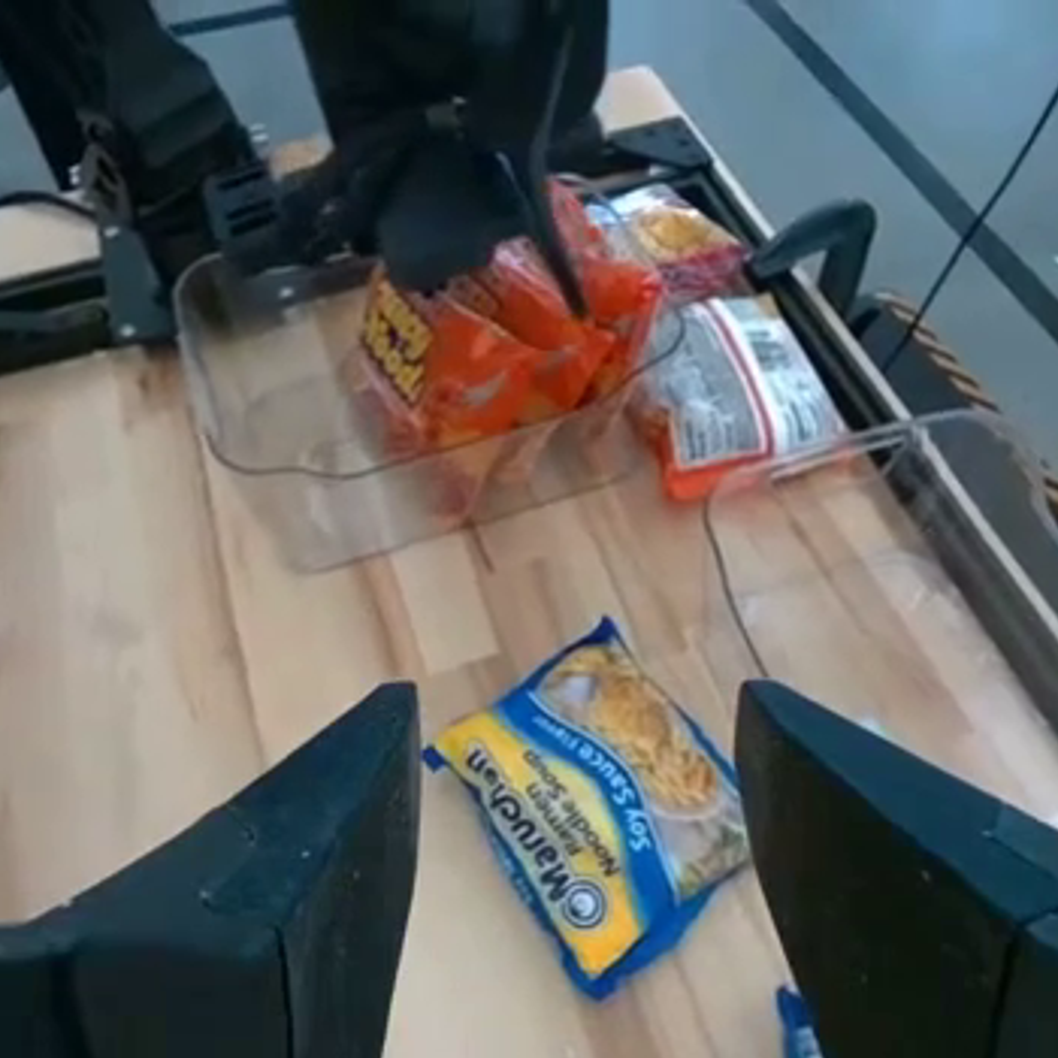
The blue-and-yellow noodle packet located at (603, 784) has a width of 115 mm.
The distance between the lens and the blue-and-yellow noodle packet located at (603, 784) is 453 mm.
